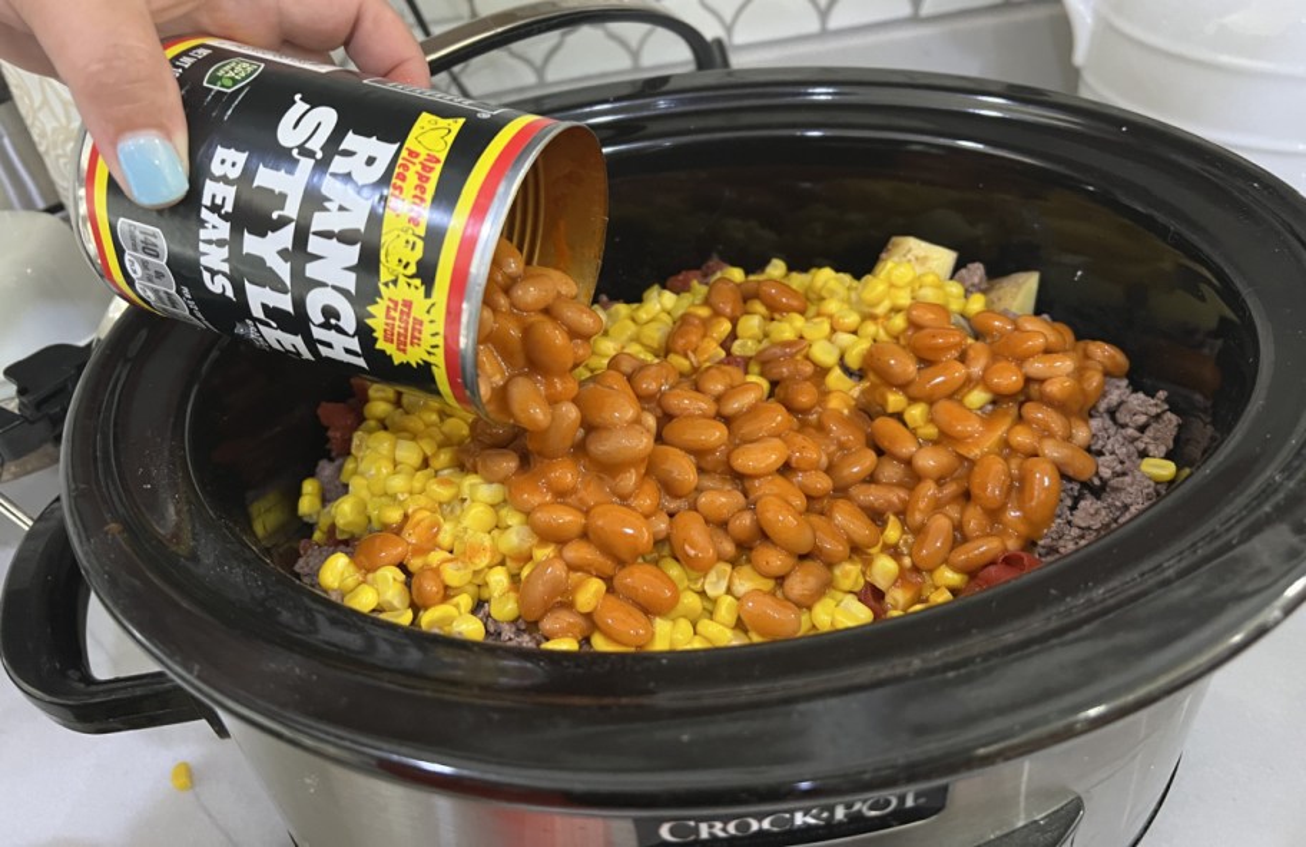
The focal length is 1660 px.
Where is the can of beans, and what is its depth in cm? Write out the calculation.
Pixel: (345, 214)
Endpoints: (75, 201), (603, 227)
Size in the image = sqrt((603 - 75)**2 + (227 - 201)**2) = 529 px
Actual size ~ 12.6 cm
Depth = focal length * actual size / size in the image = 1660 * 12.6 / 529 = 39.5 cm
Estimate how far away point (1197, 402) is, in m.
0.48
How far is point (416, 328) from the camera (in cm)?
39.0
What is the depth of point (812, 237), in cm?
56.3
